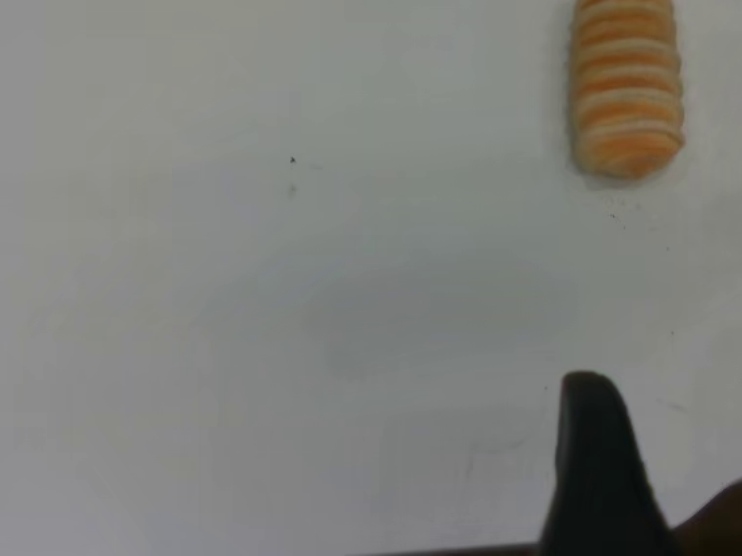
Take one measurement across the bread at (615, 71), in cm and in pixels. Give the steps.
Real size ~ 6.0 cm
Endpoints: (571, 71), (679, 71)
Apparent size = 679 - 571 = 108 px
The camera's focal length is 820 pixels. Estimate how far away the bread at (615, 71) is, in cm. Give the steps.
Depth = focal length * real size / apparent size = 820 * 6.0 / 108 = 45.6 cm
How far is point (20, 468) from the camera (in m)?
0.398
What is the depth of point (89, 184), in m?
0.479
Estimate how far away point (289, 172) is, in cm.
48.2
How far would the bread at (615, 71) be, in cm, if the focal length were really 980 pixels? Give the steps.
Depth = focal length * real size / apparent size = 980 * 6.0 / 108 = 54.4 cm
